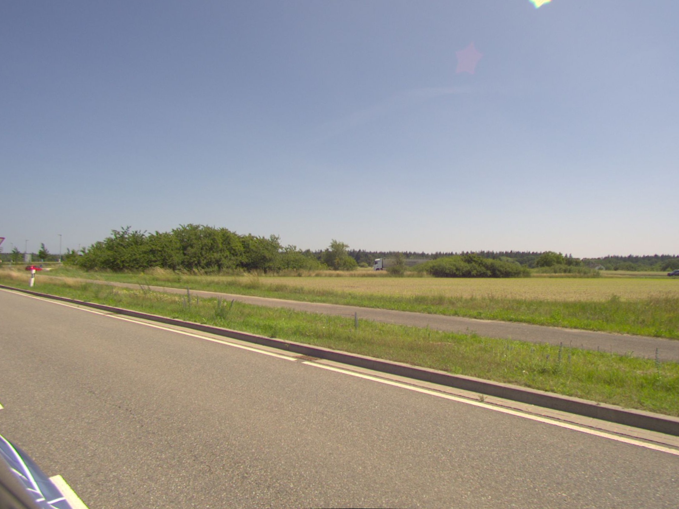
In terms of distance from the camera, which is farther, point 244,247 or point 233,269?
point 244,247

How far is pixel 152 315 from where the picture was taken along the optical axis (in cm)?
1173

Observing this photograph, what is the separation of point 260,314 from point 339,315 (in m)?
2.22

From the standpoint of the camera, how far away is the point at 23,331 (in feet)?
30.4

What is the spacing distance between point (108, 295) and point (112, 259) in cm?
5249

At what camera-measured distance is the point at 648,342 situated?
320 inches

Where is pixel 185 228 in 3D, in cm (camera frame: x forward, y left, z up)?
(7508, 2678, 445)

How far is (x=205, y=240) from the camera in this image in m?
70.7

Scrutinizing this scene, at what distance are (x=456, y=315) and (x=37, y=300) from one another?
1672 centimetres

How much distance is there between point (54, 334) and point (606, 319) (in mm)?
13043

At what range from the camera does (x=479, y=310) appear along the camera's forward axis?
1310cm

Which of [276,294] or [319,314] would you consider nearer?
[319,314]

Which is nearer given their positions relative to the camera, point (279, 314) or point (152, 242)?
point (279, 314)

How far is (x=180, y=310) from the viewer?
12.9 meters

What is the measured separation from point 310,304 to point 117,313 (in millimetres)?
6286

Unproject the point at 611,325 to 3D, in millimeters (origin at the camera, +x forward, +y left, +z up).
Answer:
(9877, -6524, -1652)

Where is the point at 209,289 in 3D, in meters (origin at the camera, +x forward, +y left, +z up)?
(23.33, 7.08, -1.85)

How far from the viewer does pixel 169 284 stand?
2850 cm

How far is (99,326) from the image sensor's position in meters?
10.4

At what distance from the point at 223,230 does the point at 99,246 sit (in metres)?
18.8

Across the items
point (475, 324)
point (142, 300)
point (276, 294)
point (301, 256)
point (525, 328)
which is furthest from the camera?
point (301, 256)

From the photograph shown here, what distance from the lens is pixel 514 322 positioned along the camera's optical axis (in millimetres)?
11066

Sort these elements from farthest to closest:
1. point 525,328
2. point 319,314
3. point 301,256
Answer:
1. point 301,256
2. point 319,314
3. point 525,328
